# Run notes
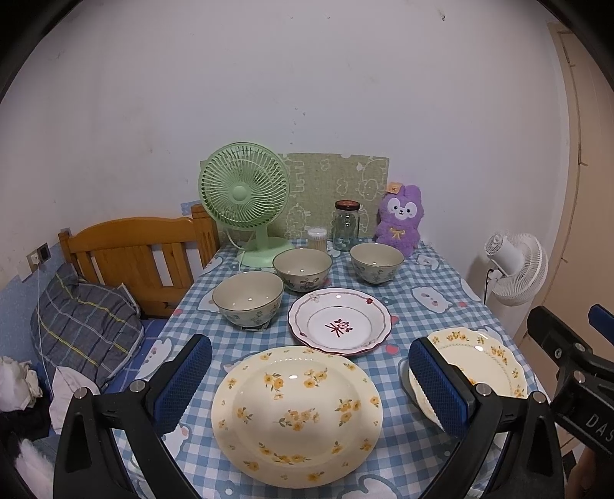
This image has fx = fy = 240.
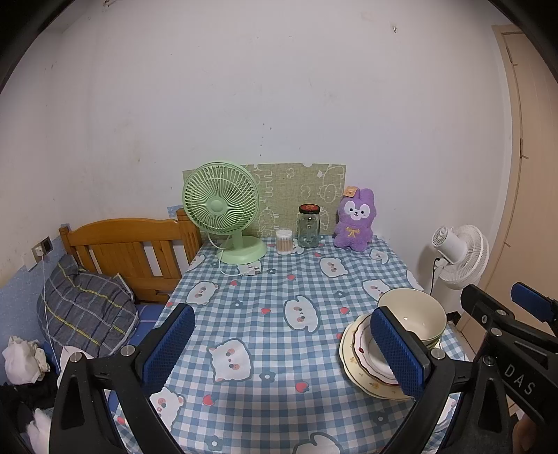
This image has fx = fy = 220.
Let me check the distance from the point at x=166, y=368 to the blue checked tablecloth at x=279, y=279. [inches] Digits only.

20.7

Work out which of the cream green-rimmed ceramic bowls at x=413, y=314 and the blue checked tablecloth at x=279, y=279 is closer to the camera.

cream green-rimmed ceramic bowls

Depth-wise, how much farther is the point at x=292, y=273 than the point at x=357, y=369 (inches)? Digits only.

12.8

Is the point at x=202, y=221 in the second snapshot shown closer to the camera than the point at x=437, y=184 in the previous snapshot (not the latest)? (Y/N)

Y

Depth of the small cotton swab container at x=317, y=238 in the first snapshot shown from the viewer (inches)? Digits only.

24.9

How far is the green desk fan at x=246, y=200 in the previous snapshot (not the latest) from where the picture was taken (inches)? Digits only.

19.2

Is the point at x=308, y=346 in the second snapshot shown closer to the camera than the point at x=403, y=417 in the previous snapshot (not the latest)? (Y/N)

N

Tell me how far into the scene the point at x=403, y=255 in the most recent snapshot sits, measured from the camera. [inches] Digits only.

34.6

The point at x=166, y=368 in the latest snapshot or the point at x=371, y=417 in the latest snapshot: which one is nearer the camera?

point at x=166, y=368 in the latest snapshot

